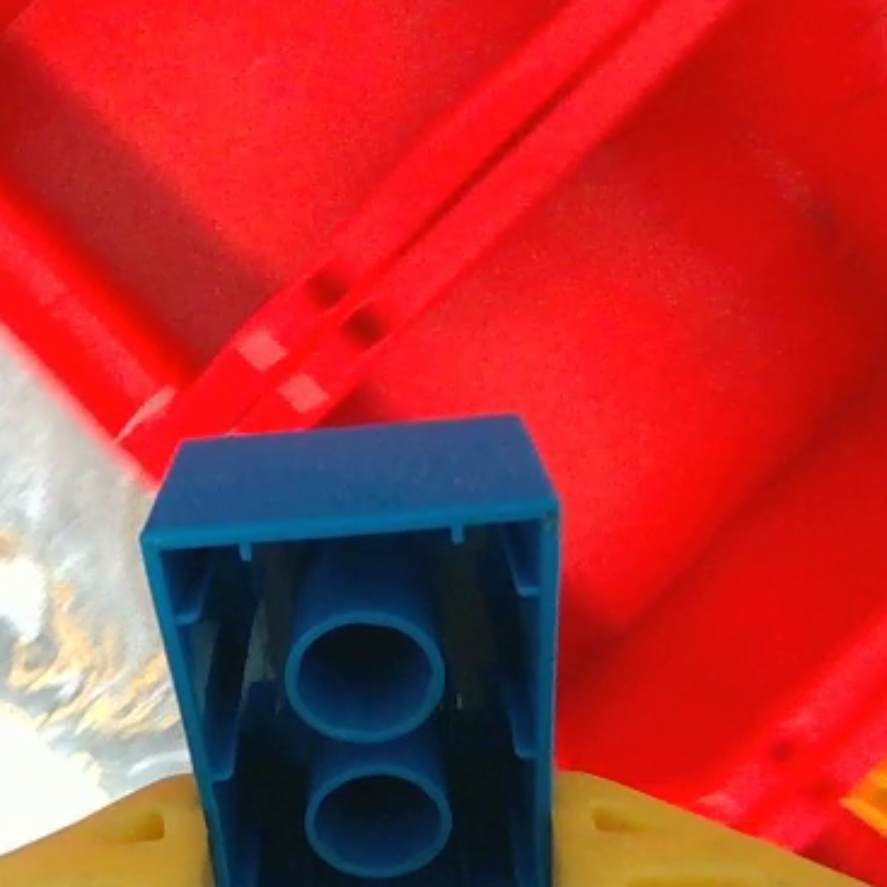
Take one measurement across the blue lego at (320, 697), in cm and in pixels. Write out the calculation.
Real size ≈ 3.1 cm
Endpoints: (181, 707), (552, 681)
Apparent size = √((552 - 181)² + (707 - 681)²) = 372 px
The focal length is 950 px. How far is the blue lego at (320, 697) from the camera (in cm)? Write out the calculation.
Depth = focal length · real size / apparent size = 950 · 3.1 / 372 = 7.9 cm
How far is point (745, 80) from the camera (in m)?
0.23
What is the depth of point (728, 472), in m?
0.25
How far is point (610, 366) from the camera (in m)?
0.24
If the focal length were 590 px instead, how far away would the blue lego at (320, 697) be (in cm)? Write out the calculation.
Depth = focal length · real size / apparent size = 590 · 3.1 / 372 = 4.9 cm
